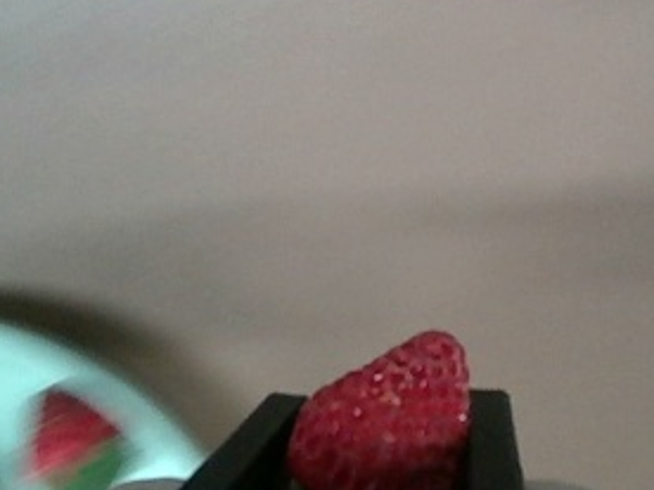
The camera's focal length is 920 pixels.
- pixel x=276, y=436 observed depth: 149 millimetres
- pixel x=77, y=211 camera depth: 293 millimetres
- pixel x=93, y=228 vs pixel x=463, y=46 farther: pixel x=93, y=228
